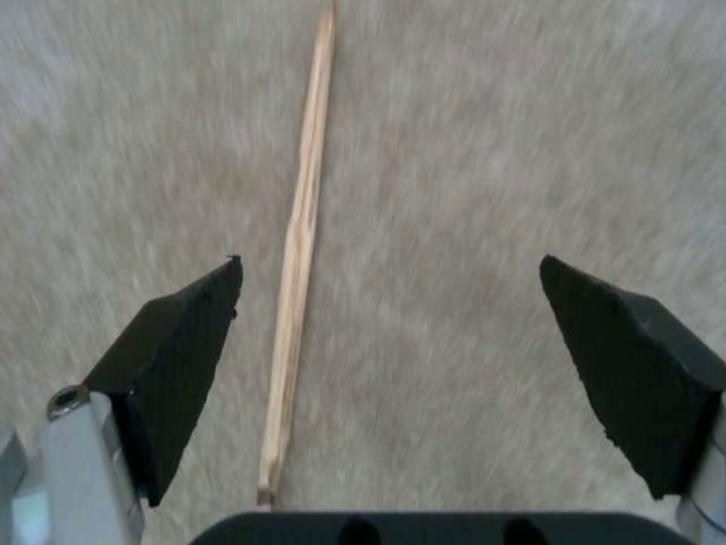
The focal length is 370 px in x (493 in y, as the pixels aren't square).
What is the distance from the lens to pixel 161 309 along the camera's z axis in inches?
3.65

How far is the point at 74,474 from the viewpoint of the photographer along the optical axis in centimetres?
6.2

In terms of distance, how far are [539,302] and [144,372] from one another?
18.9cm

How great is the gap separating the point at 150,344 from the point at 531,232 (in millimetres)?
194

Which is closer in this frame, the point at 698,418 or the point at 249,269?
the point at 698,418

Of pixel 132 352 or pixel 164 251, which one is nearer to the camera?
pixel 132 352

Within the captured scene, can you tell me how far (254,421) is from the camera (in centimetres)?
21.4

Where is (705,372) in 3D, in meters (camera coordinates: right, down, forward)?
(0.069, 0.015, 0.073)

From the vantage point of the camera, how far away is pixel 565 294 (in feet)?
0.366

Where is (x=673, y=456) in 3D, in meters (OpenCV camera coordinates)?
(0.064, 0.029, 0.076)

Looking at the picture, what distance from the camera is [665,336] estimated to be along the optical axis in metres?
0.081

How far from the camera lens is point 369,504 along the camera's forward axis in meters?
0.195

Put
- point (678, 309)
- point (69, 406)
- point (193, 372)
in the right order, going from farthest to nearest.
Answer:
point (678, 309), point (193, 372), point (69, 406)

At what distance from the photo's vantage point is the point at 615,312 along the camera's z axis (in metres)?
0.092

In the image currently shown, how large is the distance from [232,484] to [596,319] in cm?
19.2

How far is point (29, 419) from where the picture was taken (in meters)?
0.208
